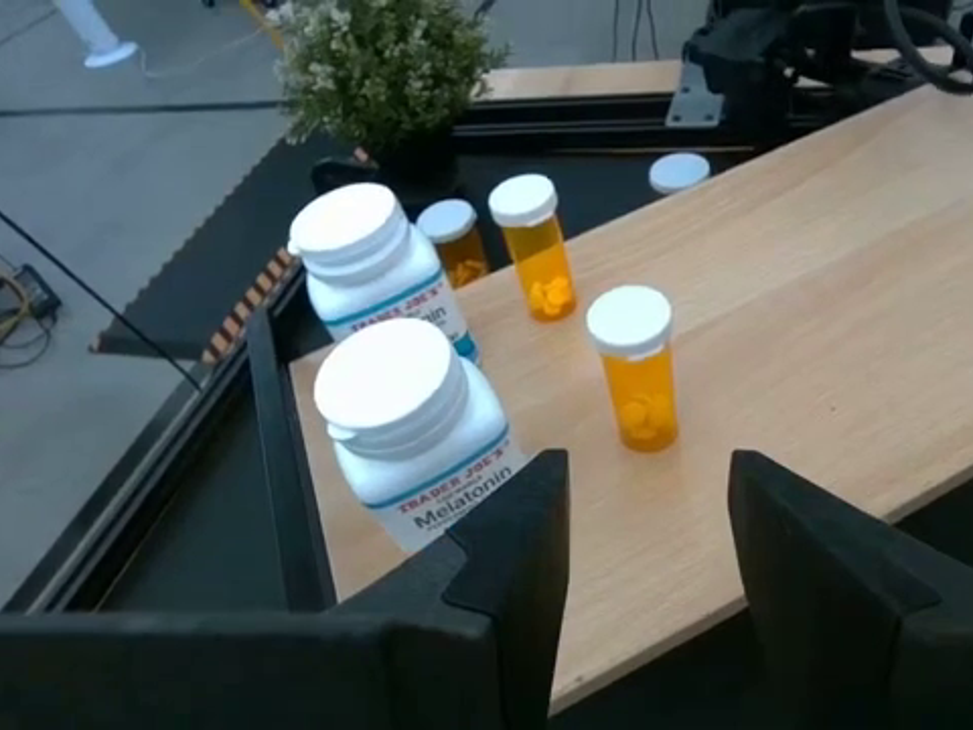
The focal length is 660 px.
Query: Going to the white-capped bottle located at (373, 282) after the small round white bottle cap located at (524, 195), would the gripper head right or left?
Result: left
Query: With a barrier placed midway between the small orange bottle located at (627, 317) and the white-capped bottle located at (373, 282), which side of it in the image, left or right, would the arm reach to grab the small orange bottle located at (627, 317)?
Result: right
